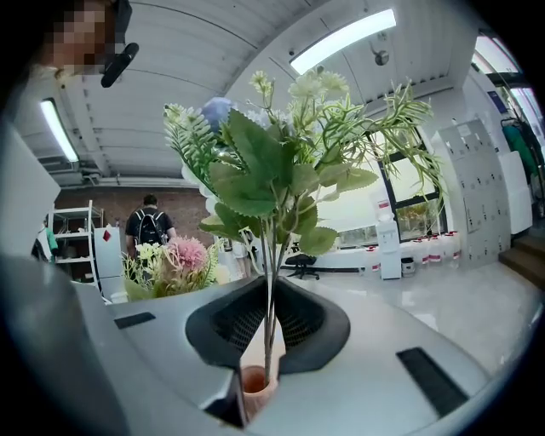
**Compare the depth of point (x=366, y=238) and point (x=161, y=175); which is closer to the camera?**
point (x=366, y=238)

**Let me know the depth of point (x=370, y=279).**
about 154 cm

**Compared to point (x=373, y=290), how much farther from the lens is point (x=337, y=287)?**
about 37 cm

**Which object lies further away from the lens, point (x=386, y=238) or point (x=368, y=269)?**
point (x=368, y=269)

